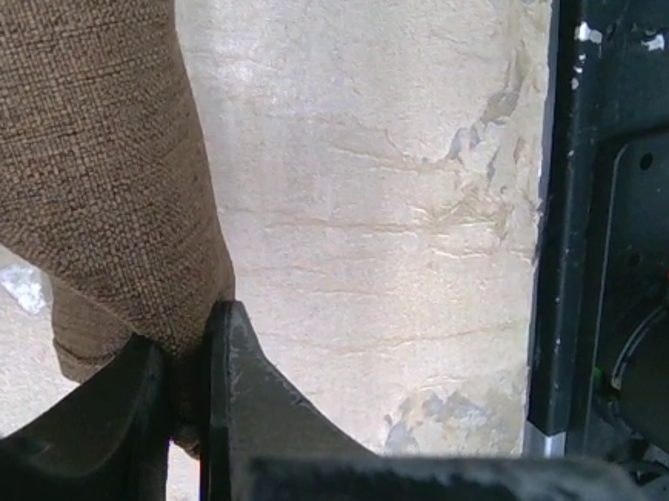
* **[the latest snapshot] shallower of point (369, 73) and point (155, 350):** point (155, 350)
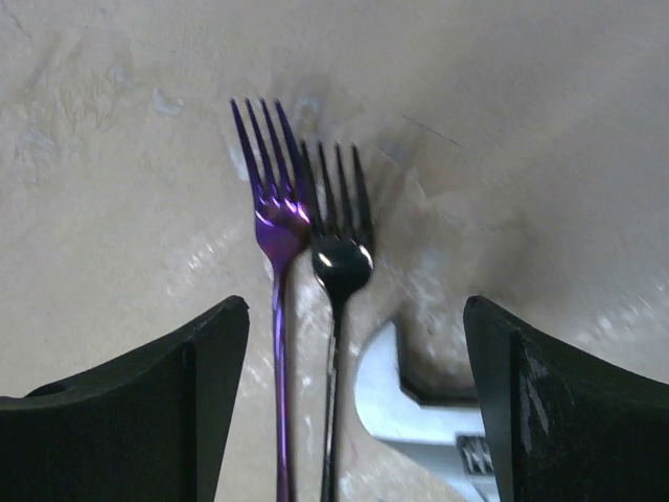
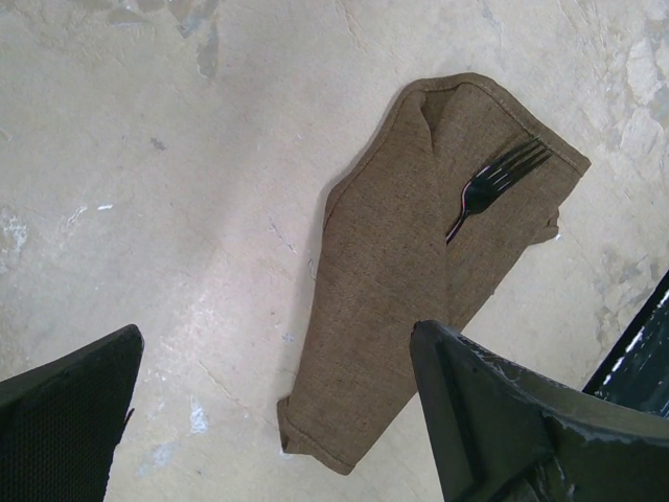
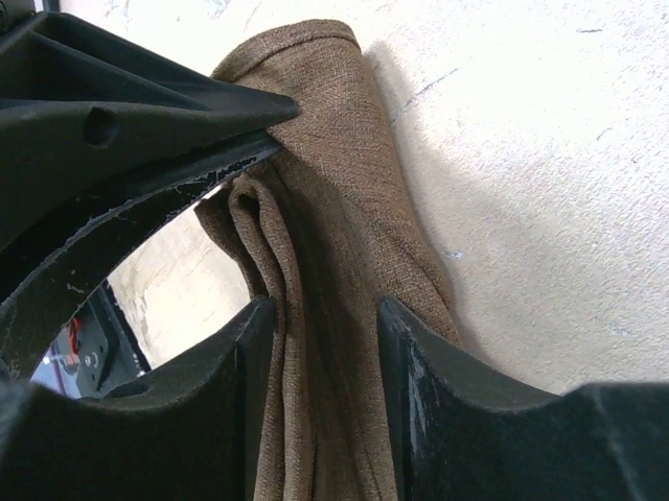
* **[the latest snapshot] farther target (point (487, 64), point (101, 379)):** point (101, 379)
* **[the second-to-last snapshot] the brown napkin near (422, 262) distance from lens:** 11.2 in
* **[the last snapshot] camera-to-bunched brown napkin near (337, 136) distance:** 6.1 in
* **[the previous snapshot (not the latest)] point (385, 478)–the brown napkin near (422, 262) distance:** 7.1 in
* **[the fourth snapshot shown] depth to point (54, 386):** 19.1 in
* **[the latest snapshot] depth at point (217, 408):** 3.2 in
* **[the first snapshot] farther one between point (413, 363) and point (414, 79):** point (413, 363)
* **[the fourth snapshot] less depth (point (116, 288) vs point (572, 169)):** point (572, 169)
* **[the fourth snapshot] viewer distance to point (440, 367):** 3.4 in
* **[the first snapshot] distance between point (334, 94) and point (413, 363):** 4.3 in
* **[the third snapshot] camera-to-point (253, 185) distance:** 11.7 in
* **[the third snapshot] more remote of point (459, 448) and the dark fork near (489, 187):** the dark fork near (489, 187)
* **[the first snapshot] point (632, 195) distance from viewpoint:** 10.7 in
